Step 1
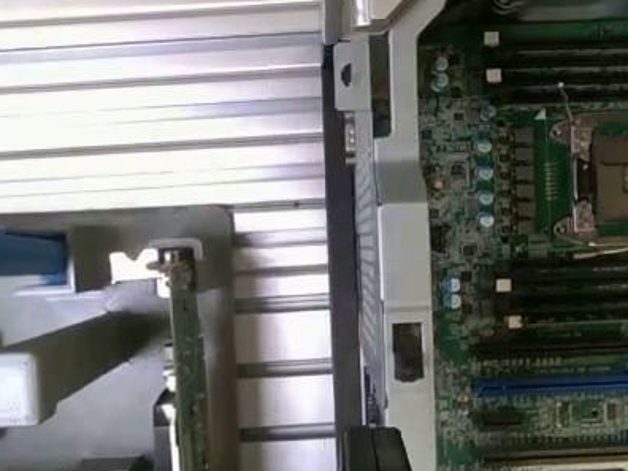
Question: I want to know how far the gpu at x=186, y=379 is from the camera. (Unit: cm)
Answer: 31.0 centimetres

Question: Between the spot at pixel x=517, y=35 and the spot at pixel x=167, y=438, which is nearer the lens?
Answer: The spot at pixel x=167, y=438

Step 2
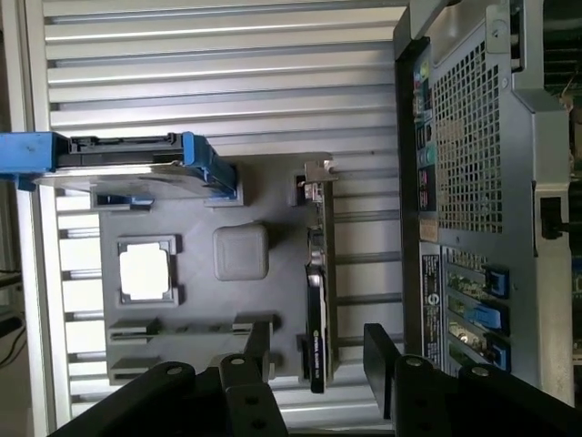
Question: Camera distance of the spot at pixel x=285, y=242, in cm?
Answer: 33.3 centimetres

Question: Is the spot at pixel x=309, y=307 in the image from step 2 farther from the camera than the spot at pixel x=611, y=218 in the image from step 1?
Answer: No

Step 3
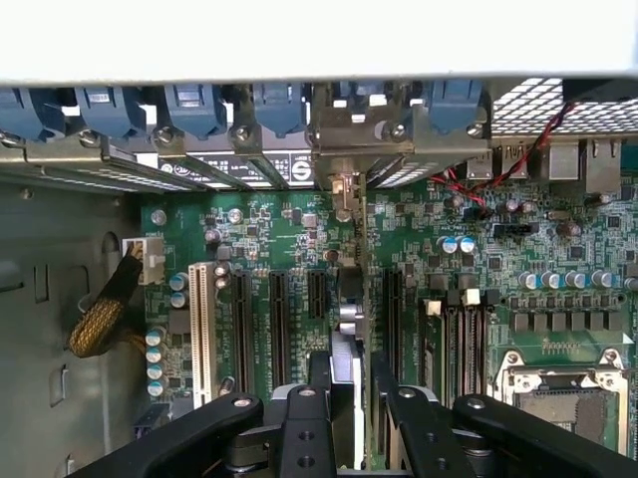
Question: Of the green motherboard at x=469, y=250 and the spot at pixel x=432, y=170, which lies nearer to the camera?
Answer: The spot at pixel x=432, y=170

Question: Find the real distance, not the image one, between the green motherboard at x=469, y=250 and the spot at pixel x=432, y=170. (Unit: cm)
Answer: 8.5 centimetres

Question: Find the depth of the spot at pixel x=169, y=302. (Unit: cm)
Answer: 21.4 centimetres

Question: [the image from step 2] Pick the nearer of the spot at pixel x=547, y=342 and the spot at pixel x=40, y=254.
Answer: The spot at pixel x=547, y=342

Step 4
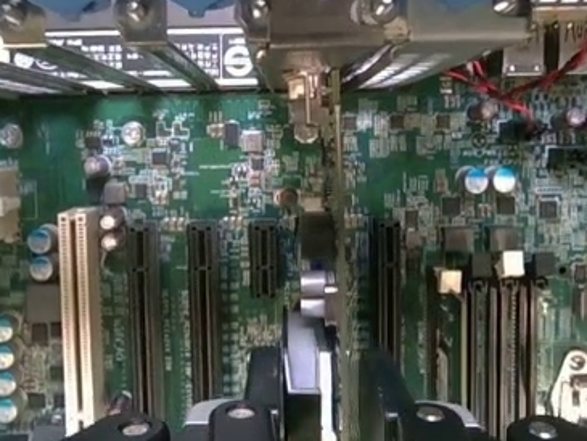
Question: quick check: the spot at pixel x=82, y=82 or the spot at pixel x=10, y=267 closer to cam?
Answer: The spot at pixel x=82, y=82

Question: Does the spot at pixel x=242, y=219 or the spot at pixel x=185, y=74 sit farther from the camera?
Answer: The spot at pixel x=242, y=219

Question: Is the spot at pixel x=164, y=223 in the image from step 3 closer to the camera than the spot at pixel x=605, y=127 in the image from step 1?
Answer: Yes

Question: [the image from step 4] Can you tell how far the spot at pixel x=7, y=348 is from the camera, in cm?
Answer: 21.4 centimetres

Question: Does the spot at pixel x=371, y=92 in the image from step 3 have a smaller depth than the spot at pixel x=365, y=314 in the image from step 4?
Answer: Yes

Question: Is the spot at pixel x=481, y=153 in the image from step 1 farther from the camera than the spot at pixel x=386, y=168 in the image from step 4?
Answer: Yes

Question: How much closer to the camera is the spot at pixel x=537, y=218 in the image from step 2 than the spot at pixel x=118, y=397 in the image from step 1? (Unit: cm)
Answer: 20.6 centimetres

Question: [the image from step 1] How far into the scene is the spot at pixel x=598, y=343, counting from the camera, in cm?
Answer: 34.9 centimetres

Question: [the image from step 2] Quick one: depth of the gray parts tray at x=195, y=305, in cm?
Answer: 33.1 centimetres

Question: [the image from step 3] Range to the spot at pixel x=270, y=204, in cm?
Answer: 21.3 centimetres

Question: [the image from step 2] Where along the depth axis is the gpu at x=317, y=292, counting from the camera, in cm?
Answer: 25.8 centimetres

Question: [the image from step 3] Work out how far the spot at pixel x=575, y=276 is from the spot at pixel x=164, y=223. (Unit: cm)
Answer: 22.2 centimetres

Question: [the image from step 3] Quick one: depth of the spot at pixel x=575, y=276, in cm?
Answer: 20.7 centimetres

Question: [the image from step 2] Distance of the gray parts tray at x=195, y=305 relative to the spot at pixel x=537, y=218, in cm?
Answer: 27.4 centimetres

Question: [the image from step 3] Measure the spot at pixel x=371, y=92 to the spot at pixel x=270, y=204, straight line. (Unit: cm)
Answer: 12.2 centimetres

